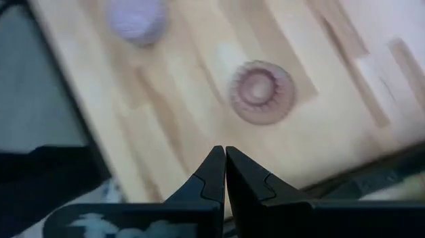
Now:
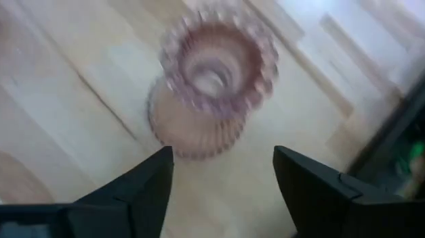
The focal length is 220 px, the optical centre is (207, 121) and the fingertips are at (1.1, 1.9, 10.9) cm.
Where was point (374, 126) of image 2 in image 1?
[402, 141]
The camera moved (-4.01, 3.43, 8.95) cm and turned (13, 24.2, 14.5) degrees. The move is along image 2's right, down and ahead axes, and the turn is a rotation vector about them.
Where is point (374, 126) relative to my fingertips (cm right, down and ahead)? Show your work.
Match in image 1: (402, 141)
Lens distortion: small
With the camera's turn undone = (402, 141) rotated by (-13, -24.2, -14.5) degrees = (283, 153)
Disparity in x = 283 - 374 = -91 px
Pixels from centre = 283 - 207 = 76 px
Depth = (focal length * move right - pixels from centre * move ahead) / disparity = (220 * (-4.01) - 76 * 8.95) / (-91) = (-882.2 - 680.2) / (-91) = -1562.4 / (-91) = 17.2 cm
Right of the camera ~ 13.3 cm
Down from the camera ~ 0.4 cm
Offset = (right, down, depth) - fingertips = (13.3, 0.4, 17.2) - (1.1, 1.9, 10.9) = (12.2, -1.5, 6.3) cm
Between the fingers? no
